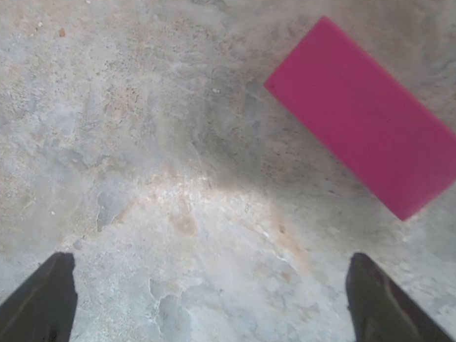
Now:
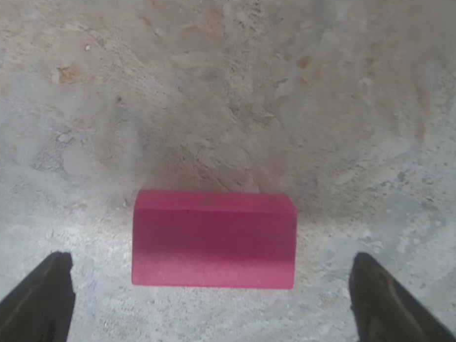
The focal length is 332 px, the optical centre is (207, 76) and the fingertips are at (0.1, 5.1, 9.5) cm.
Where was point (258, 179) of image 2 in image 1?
out of view
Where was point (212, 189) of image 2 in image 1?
[398, 10]
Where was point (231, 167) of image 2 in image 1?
out of view
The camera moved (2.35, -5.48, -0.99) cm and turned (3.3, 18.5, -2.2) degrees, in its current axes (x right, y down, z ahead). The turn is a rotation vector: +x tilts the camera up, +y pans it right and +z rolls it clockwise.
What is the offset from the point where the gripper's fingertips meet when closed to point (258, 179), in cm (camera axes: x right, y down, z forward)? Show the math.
Same point in image 1: out of view, so can't triangulate
Estimated depth: about 13.5 cm
Right of the camera: about 2.1 cm
Down from the camera: about 3.9 cm
Offset = (right, down, depth) - fingertips = (2.1, 3.9, 13.5) - (0.1, 5.1, 9.5) = (2.0, -1.2, 4.0) cm
Between the fingers? no
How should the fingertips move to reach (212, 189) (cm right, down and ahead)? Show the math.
Same point in image 1: (398, 10)
Lens distortion: small
With the camera's turn undone = (398, 10) rotated by (-3.3, -18.5, 2.2) degrees = (275, 41)
Shift in y = 41 - 189 = -148 px
Pixels from centre = 41 - 76 = -35 px
Depth = (focal length * move down - pixels from centre * move ahead) / shift = (332 * (-5.48) - (-35) * (-0.99)) / (-148) = (-1819.36 - 34.65) / (-148) = -1854.01 / (-148) = 12.5 cm
Right of the camera: about 0.2 cm
Down from the camera: about 4.0 cm
Offset = (right, down, depth) - fingertips = (0.2, 4.0, 12.5) - (0.1, 5.1, 9.5) = (0.1, -1.1, 3.0) cm
Between the fingers? no
